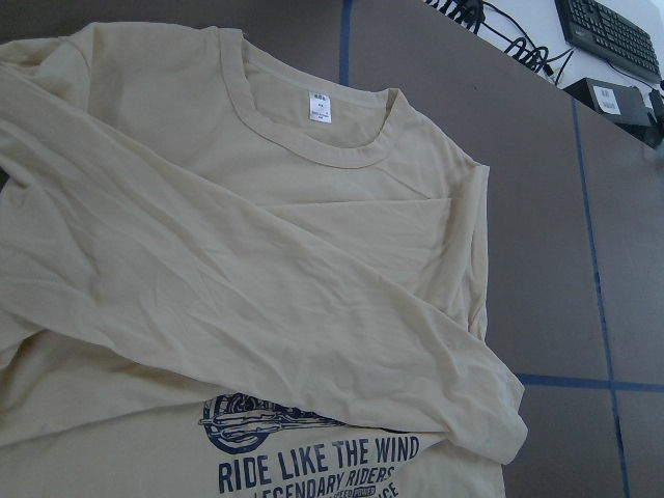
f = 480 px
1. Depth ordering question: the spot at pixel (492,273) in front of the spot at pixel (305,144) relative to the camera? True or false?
false
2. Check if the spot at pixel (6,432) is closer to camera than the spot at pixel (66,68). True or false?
true
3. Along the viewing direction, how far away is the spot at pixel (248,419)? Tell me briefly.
I'd say 12.2 in.
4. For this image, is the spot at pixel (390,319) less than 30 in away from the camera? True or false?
true
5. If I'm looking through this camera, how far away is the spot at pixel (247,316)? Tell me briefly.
12.6 in or so.
